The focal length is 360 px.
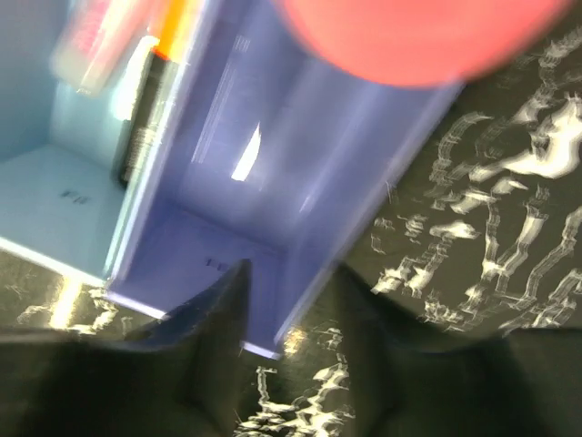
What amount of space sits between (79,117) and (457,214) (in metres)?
0.211

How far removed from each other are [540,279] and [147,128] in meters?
0.245

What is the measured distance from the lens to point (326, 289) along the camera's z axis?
230mm

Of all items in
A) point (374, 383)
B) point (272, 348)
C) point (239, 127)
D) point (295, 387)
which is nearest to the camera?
point (374, 383)

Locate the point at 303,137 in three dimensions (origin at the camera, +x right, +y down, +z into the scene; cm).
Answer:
(0.4, -4.3, 18.1)

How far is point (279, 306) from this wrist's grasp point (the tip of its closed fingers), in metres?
0.030

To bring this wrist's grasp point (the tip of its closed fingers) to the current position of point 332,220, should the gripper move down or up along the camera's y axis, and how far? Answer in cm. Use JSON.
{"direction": "up", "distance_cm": 2.0}

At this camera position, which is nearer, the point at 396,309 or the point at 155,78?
the point at 396,309

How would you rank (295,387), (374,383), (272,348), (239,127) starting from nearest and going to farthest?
(374,383) → (272,348) → (239,127) → (295,387)

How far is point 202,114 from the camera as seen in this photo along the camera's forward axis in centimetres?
17.4

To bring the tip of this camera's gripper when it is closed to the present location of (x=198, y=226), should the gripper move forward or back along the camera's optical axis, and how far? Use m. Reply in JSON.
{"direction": "forward", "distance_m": 0.049}

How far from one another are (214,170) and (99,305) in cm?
13.9

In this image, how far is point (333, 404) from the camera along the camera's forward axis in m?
0.281

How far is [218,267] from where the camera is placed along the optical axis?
18.0 centimetres

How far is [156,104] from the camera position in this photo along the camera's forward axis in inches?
7.05

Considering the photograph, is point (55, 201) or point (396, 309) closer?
point (396, 309)

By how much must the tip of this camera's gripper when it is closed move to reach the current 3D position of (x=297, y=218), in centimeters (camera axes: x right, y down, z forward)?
(0.4, -2.2, 5.2)

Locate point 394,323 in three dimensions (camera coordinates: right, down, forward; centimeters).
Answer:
(2.3, 2.3, 8.2)

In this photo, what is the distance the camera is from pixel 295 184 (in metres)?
0.193

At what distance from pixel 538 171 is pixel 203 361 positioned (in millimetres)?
194

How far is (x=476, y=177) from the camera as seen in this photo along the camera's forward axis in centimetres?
19.0

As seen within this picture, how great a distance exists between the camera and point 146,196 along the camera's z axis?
0.439 ft

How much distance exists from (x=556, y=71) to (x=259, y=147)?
0.145m

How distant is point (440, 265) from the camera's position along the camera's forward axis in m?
0.216

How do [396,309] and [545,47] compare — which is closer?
[396,309]

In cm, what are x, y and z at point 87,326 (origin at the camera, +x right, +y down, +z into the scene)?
(-15.1, 7.6, 25.8)

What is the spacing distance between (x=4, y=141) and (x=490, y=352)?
0.201 meters
